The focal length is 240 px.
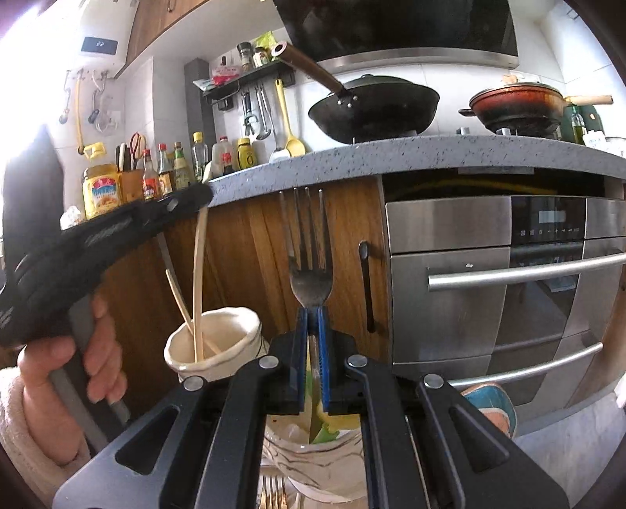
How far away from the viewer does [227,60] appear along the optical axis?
805mm

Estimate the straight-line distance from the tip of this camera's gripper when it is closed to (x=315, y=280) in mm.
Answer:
32

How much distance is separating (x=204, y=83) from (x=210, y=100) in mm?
92

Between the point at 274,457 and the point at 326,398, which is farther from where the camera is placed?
the point at 274,457

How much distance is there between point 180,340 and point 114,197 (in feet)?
2.60

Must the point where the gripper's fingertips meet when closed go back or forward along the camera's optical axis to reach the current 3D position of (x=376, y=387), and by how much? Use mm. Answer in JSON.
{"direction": "back", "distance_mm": 66}

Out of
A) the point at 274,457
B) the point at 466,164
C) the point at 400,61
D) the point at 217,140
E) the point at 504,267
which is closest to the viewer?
the point at 274,457

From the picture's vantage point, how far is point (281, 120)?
32.69 inches

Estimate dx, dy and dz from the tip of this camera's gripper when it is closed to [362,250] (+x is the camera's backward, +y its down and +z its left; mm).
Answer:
(-205, -45, -72)

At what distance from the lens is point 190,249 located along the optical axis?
1.507ft

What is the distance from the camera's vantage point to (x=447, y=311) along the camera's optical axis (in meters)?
0.33

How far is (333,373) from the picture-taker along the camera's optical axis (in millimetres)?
74

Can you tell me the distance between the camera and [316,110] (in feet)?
1.66

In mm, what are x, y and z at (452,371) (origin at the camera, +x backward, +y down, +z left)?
(-362, 217, -270)

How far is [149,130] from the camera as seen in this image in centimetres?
71.5

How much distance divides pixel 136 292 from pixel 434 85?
110.4 centimetres

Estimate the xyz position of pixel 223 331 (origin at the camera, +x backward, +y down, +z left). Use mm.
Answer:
(-192, 64, 74)

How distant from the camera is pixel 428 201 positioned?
0.30 m

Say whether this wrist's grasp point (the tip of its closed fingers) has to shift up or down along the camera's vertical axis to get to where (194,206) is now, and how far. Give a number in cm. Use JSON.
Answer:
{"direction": "up", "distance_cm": 7.2}

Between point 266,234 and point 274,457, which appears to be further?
point 266,234

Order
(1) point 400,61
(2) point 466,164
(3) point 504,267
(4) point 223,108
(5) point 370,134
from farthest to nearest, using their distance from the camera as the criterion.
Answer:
1. (4) point 223,108
2. (1) point 400,61
3. (5) point 370,134
4. (3) point 504,267
5. (2) point 466,164

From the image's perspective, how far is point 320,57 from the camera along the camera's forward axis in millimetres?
656

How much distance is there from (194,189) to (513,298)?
45.2cm

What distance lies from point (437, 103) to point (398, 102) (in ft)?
0.45

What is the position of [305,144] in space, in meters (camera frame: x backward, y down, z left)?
(-0.859, -0.432, 0.018)

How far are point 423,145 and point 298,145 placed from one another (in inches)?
27.08
